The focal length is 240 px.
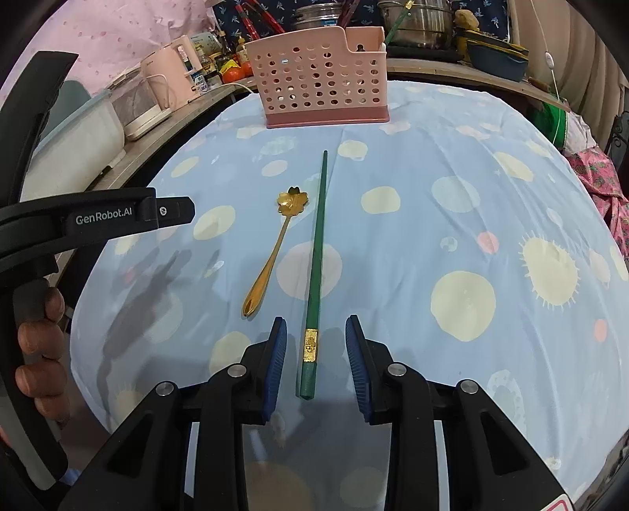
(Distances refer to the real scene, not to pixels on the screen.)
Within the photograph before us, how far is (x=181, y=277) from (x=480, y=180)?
292mm

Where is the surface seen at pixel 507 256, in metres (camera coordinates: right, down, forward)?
(0.143, -0.006, 0.141)

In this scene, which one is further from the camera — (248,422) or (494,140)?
(494,140)

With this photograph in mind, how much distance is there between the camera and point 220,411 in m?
0.06

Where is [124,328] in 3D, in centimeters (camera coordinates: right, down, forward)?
(-17.9, 5.9, 17.0)

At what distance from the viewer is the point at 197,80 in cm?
62.4

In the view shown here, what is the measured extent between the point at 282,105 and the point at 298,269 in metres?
0.27

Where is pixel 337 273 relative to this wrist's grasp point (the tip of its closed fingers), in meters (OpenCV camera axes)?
(0.013, -0.030, 0.034)

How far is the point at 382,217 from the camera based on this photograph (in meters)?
0.18

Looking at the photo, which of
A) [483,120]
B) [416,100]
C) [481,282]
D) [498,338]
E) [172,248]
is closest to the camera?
[498,338]

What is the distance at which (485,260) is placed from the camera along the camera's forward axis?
0.14 metres

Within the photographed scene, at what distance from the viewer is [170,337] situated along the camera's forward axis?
15.7 centimetres

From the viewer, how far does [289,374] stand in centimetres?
13.0

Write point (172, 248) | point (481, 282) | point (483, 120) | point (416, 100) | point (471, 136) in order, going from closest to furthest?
point (481, 282)
point (172, 248)
point (471, 136)
point (483, 120)
point (416, 100)

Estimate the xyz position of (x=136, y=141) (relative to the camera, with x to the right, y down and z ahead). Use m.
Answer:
(-0.487, -0.332, 0.463)

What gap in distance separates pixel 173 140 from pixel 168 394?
0.55 meters

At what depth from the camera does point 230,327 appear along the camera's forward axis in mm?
155

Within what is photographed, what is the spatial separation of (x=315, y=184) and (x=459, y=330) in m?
0.17

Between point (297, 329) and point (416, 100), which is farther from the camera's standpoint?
point (416, 100)

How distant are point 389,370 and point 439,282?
9.0 cm

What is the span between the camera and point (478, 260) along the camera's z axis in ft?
0.48

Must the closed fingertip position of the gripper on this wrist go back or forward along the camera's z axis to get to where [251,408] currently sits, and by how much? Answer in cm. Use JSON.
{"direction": "back", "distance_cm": 6.5}

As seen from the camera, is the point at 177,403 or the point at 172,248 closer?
the point at 177,403

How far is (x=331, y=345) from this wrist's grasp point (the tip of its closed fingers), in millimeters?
14

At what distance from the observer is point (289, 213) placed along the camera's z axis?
0.676 ft

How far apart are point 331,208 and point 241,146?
203 mm

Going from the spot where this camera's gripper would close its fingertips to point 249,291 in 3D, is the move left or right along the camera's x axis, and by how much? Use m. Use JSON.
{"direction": "left", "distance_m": 0.047}
